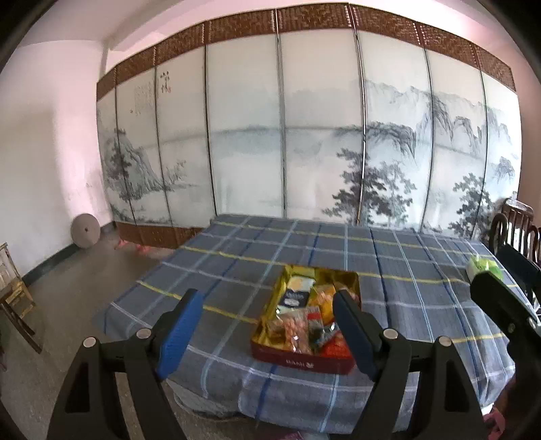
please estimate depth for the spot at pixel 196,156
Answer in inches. 52.7 in.
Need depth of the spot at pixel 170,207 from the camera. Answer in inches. 63.3 in.
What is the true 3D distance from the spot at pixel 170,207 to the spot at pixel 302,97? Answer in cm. 131.5 cm.
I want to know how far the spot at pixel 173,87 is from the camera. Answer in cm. 113.6 cm.
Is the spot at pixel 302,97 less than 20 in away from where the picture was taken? No.
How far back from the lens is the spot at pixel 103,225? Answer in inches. 93.3 in.
